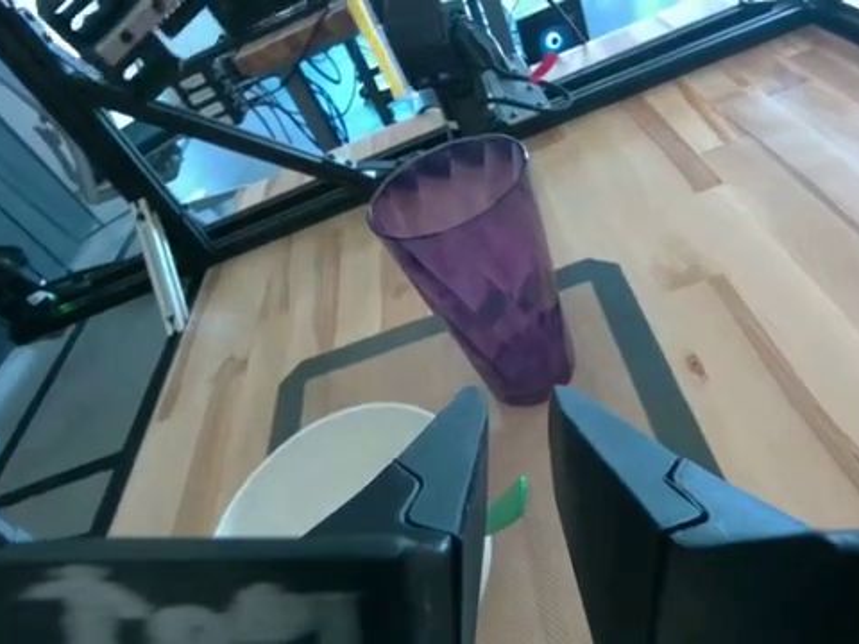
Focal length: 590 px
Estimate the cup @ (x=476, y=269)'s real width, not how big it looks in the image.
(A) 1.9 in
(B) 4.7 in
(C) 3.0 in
C
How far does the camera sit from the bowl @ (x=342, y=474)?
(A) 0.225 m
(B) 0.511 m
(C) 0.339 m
C
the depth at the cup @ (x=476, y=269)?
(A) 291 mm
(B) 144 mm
A
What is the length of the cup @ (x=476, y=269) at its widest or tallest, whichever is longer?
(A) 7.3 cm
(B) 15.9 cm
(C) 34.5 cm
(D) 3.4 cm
B
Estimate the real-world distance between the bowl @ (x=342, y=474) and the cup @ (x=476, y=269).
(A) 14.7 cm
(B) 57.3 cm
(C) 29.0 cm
A
